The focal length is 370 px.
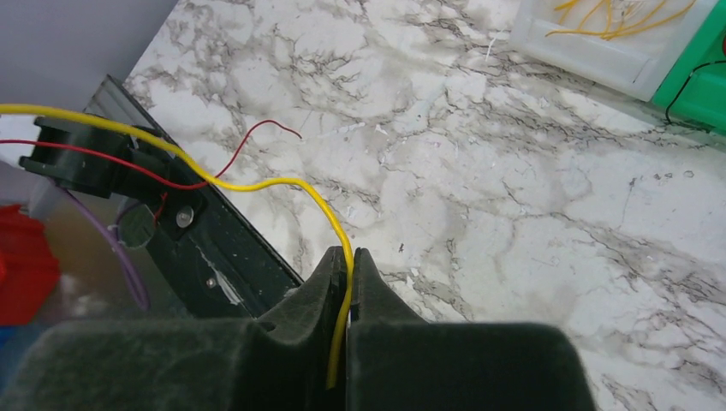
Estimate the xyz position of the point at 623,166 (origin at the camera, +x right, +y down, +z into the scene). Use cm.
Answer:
(20.6, -3.3, 29.2)

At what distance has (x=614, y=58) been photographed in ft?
0.90

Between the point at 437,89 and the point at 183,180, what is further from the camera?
the point at 183,180

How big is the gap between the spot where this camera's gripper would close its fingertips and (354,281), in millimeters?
44

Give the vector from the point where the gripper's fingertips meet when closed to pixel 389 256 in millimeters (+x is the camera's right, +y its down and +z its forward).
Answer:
(29, 28, 209)

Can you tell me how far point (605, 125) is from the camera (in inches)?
11.99

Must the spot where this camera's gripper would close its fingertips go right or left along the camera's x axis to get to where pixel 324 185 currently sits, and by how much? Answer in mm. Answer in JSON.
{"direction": "left", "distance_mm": 39}

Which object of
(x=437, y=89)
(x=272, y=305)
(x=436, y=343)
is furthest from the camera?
(x=272, y=305)

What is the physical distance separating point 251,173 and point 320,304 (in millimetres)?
401

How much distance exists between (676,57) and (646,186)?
0.09 m

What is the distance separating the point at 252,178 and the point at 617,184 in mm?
377

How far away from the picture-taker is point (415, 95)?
38.7cm

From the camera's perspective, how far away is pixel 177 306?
0.46 metres

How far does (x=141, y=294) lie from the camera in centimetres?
48.8

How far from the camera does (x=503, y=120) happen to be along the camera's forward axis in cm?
34.2

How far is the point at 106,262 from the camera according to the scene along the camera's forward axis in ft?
1.76

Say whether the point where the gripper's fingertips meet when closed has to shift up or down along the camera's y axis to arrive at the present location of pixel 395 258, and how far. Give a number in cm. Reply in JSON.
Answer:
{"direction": "down", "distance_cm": 2.9}

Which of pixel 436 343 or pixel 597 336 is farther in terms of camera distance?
pixel 597 336

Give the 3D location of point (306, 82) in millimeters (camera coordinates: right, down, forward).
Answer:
(-73, -154, 456)

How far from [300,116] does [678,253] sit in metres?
0.38

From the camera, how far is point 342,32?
44.9 cm

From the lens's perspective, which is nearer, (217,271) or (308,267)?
(308,267)

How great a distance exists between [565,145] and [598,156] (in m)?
0.03

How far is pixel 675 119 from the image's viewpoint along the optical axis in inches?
11.20

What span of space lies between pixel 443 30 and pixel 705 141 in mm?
248

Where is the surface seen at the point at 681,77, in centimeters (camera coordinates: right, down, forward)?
(21.5, -8.9, 25.0)

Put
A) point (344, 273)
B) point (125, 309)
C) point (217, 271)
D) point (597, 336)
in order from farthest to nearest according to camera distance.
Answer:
1. point (125, 309)
2. point (217, 271)
3. point (597, 336)
4. point (344, 273)
